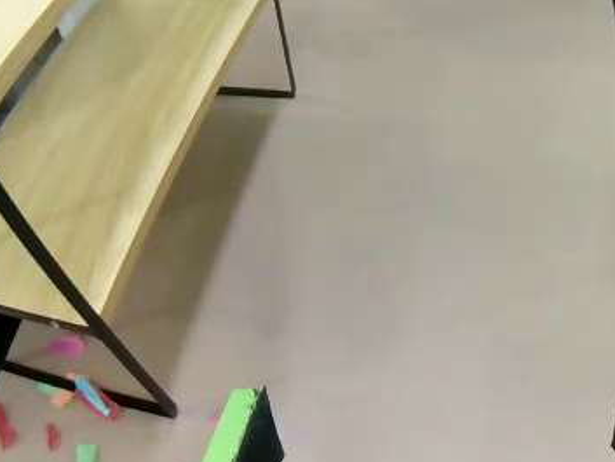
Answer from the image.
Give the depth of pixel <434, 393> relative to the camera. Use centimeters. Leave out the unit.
50.4
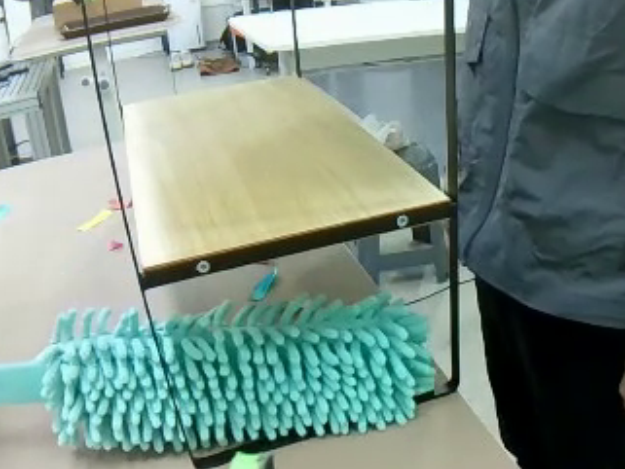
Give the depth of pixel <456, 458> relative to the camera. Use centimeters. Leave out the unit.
45.8
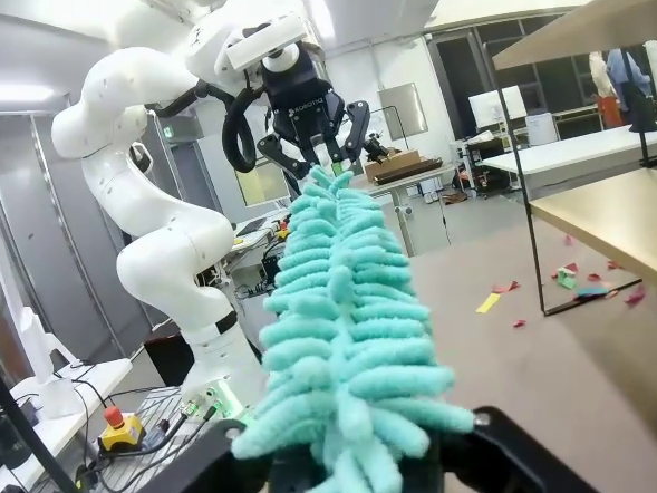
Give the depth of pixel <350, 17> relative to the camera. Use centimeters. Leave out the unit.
416.4
